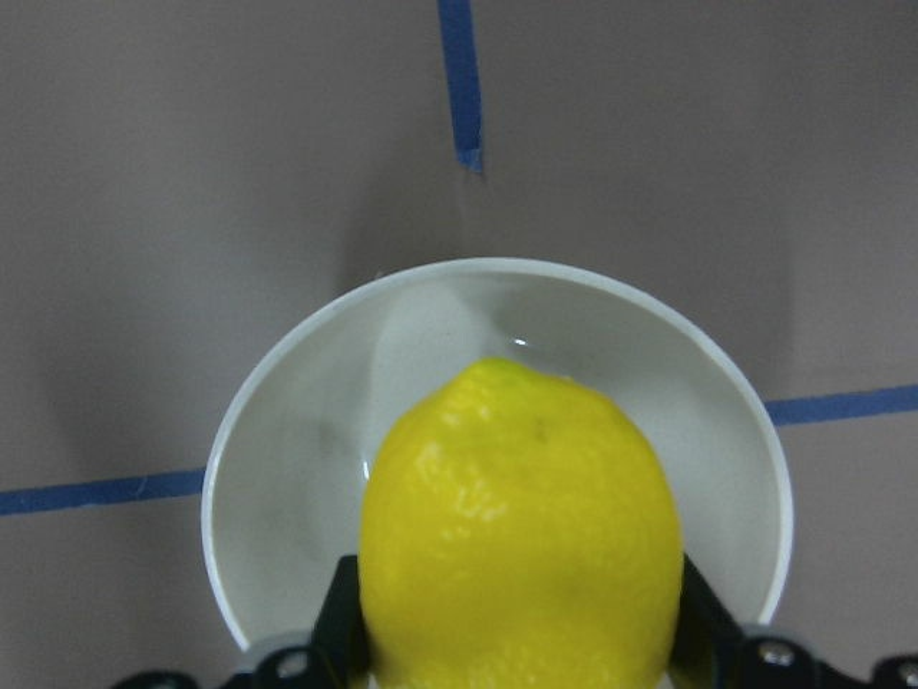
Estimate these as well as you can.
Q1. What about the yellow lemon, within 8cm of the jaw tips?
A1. yep

